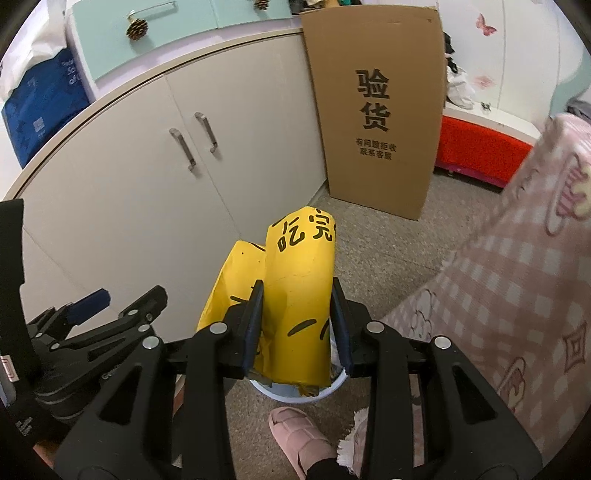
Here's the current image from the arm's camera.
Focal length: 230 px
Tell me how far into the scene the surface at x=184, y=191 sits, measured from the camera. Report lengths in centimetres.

44.7 centimetres

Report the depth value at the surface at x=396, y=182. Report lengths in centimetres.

81.7 centimetres

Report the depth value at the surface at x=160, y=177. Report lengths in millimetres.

388 millimetres

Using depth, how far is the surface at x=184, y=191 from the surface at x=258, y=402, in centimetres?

64.2 centimetres

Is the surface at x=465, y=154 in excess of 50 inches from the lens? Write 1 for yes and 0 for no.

0

